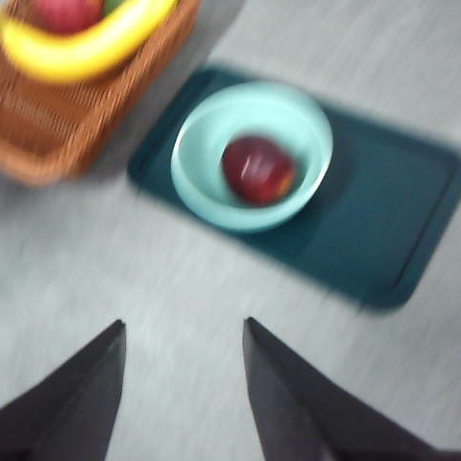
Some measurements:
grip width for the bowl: 12 centimetres
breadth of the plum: 6 centimetres
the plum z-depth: 34 centimetres
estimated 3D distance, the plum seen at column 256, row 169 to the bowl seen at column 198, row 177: 5 centimetres
